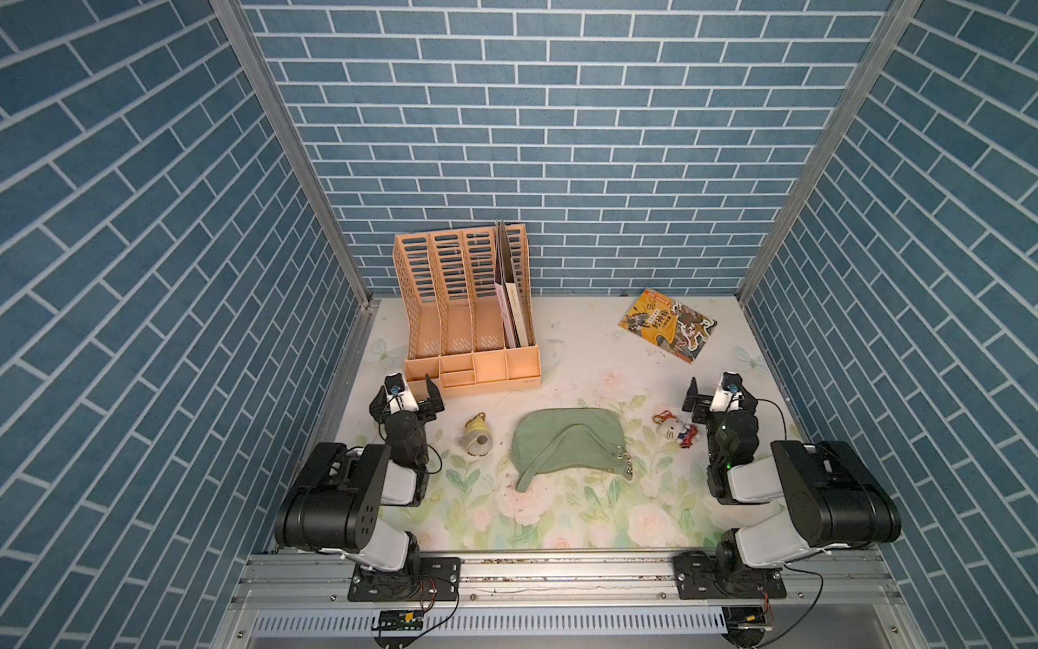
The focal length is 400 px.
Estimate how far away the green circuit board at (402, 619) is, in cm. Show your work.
Edge pixels: (380, 619), (423, 619)
Real size ≈ 8.0 cm
Apparent size = 423 - 380 = 43 px
Distance = focal length × real size / apparent size = 400 × 8.0 / 43 = 74.4 cm
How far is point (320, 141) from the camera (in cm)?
90.1
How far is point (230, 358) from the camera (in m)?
0.725
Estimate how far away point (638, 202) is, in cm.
102.1
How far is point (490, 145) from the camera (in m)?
0.909
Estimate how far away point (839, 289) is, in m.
0.876
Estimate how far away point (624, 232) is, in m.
1.089
